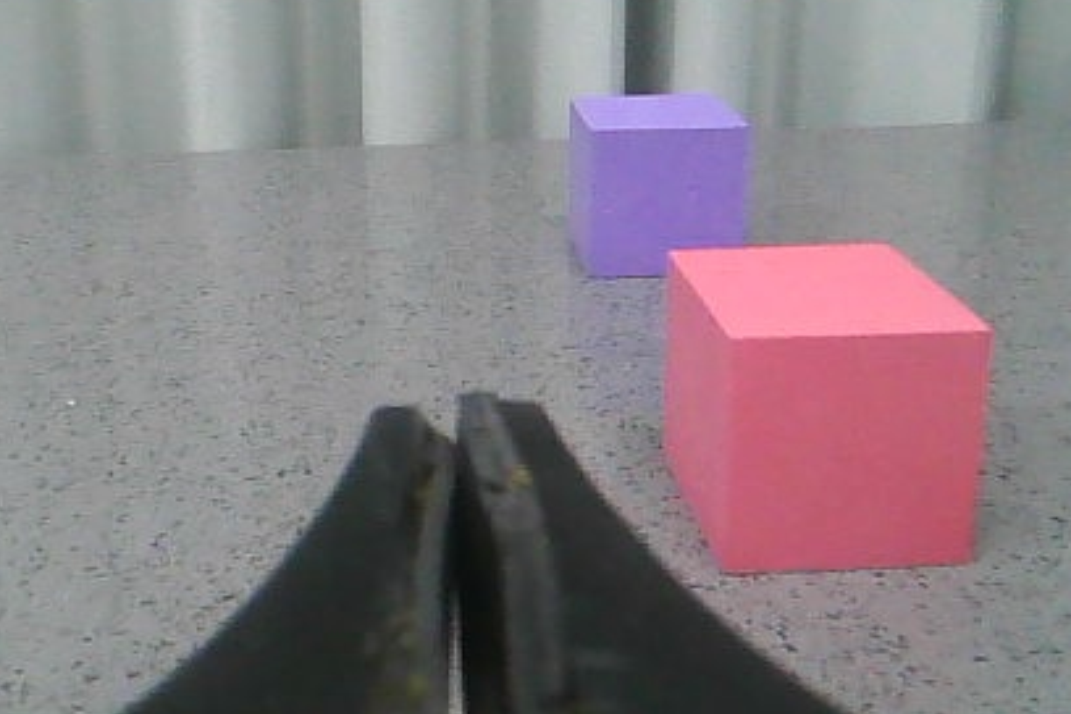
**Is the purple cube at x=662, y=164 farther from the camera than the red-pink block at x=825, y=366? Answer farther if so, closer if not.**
Farther.

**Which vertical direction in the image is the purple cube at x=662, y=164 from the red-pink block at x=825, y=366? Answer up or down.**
Up.

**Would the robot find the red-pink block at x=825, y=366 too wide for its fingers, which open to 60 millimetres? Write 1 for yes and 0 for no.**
1

